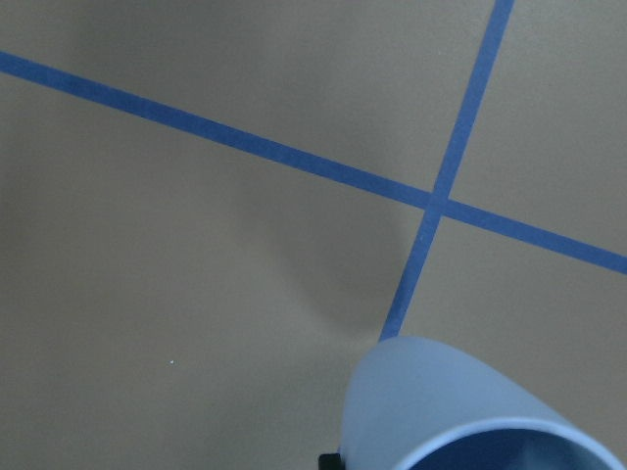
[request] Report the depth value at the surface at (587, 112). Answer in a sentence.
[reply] The z-distance from the camera to the surface at (587, 112) is 0.251 m.
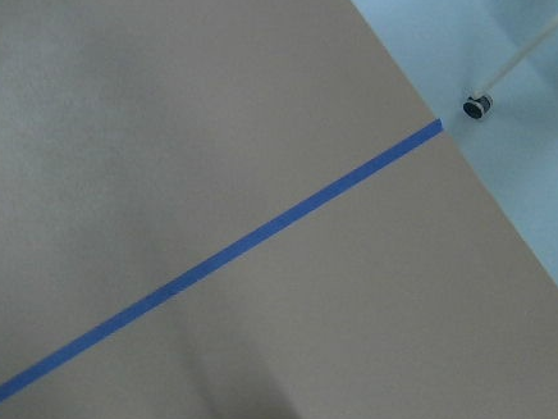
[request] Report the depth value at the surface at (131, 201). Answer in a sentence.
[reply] The z-distance from the camera to the surface at (131, 201) is 0.427 m.
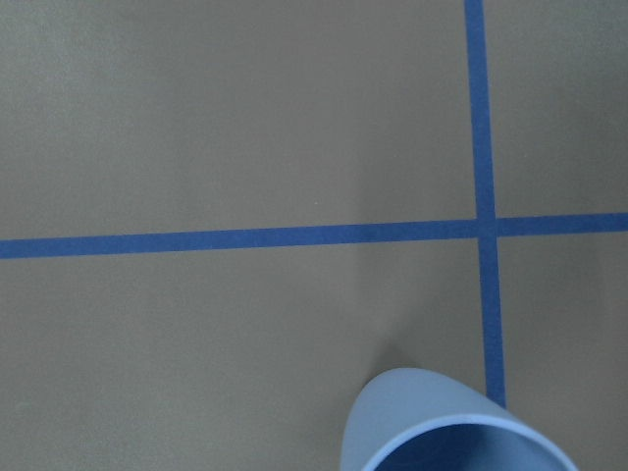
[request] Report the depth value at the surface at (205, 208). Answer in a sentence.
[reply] The z-distance from the camera to the surface at (205, 208) is 0.245 m.
